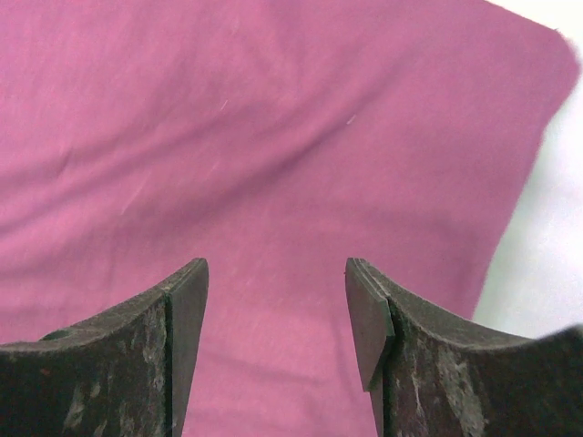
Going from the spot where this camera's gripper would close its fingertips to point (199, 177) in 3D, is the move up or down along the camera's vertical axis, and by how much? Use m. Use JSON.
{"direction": "up", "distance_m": 0.045}

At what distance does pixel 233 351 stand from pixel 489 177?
218 millimetres

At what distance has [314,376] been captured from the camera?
27.0cm

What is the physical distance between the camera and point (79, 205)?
0.723 feet

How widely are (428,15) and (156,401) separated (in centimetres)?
24.3

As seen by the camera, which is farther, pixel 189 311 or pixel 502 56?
pixel 502 56

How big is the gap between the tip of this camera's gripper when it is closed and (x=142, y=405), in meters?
0.077

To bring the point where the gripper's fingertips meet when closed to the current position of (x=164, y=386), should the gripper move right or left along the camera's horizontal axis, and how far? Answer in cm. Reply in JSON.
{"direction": "left", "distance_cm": 2.8}

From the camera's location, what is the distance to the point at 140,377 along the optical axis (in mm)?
80

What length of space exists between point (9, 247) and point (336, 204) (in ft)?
0.685

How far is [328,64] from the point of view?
21.6 centimetres

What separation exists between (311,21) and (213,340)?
0.218 m

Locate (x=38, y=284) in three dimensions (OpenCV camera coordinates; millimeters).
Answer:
(-164, 42, 229)

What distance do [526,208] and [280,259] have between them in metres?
0.182

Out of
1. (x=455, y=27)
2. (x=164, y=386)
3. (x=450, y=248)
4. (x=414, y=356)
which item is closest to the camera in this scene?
(x=414, y=356)

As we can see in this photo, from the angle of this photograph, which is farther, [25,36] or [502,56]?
[502,56]

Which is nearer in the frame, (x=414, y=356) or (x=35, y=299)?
(x=414, y=356)

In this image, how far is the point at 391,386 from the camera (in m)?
0.087

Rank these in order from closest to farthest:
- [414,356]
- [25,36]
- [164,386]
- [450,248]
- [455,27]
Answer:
[414,356]
[164,386]
[25,36]
[455,27]
[450,248]

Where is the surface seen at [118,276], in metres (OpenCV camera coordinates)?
(-0.114, 0.037, 0.234)

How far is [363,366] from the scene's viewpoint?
4.59 inches

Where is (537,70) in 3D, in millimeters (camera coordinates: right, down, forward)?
(161, -98, 233)

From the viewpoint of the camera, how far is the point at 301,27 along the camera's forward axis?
0.686 ft

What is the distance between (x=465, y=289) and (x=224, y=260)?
0.585ft

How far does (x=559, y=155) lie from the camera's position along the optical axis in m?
0.248

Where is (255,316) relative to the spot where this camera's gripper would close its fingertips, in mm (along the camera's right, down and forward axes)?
(-20, 49, 103)

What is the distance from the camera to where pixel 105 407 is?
6.5 centimetres
